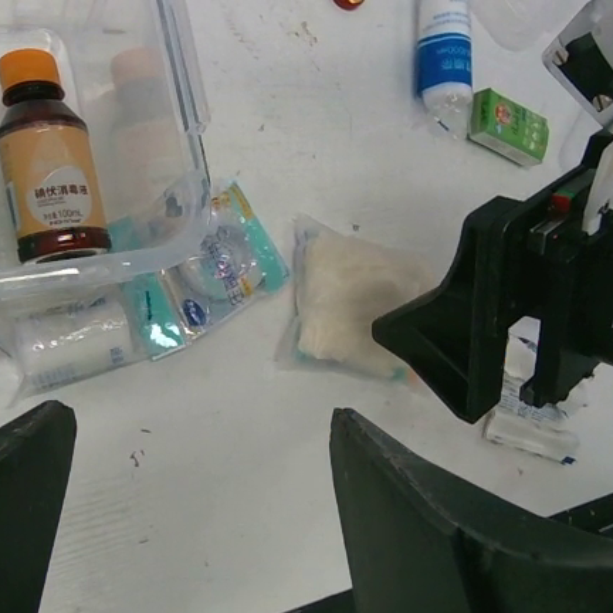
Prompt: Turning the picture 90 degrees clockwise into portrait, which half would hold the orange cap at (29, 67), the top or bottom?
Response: top

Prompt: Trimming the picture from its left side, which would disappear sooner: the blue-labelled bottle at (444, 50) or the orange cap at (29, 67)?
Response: the orange cap

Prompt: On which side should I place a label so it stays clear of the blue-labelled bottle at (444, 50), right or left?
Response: left

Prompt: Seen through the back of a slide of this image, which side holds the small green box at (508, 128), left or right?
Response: left

